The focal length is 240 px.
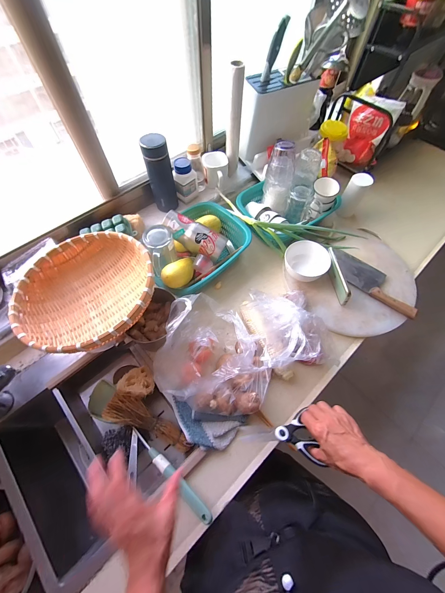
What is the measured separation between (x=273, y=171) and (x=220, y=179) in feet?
0.553

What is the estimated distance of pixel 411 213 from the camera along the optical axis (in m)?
1.182

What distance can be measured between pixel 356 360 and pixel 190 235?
124.1 centimetres

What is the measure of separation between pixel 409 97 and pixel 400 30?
1.067 ft

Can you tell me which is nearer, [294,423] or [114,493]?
[114,493]

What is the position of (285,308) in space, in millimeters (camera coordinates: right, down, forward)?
(135, 27, 517)

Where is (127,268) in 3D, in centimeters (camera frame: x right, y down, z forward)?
(-23.6, -7.1, 59.8)

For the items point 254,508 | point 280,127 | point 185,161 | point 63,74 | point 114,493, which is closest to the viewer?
point 114,493

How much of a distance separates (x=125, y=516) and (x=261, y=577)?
0.190 m

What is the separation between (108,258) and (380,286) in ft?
2.499

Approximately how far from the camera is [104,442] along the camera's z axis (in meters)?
0.538

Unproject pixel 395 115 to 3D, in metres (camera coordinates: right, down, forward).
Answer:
(0.554, -0.580, 0.769)

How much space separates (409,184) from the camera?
115.3 centimetres

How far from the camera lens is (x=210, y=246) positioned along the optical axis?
640 millimetres

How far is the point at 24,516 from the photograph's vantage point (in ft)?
1.519

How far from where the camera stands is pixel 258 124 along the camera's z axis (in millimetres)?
769

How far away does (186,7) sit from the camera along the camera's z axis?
1.732 ft

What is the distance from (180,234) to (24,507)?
0.664m

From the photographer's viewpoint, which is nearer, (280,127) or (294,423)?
(294,423)

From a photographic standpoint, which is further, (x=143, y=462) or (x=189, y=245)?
(x=189, y=245)

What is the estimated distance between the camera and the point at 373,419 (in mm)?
1313

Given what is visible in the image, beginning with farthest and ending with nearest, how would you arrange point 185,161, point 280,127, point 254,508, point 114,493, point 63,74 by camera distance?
point 280,127 → point 185,161 → point 63,74 → point 254,508 → point 114,493

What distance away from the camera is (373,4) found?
3.000ft
